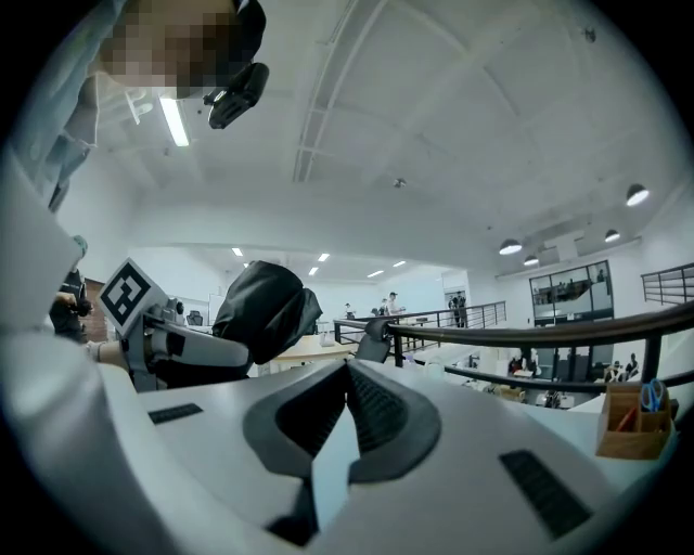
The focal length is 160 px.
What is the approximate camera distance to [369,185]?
3.082 metres

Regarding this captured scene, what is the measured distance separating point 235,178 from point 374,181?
2651 mm

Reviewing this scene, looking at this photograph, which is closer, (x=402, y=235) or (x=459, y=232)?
(x=402, y=235)

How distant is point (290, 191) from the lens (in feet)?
8.749

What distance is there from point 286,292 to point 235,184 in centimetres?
337.5

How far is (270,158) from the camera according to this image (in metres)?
2.230

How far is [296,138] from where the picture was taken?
1945mm

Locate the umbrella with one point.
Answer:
(264, 309)

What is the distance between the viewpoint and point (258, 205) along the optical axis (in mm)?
2476

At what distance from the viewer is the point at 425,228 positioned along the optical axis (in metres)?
3.694

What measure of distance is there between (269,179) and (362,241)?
211.4 centimetres

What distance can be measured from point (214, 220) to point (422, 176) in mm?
3897

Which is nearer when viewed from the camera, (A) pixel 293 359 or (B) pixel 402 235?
(A) pixel 293 359

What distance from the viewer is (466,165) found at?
90.31 inches

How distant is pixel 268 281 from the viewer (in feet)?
0.669

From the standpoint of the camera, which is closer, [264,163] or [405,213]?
[264,163]

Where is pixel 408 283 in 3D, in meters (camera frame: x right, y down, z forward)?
(2.312, 0.157, 6.112)

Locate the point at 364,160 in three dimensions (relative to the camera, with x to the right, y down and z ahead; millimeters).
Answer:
(283, -2057, 2464)
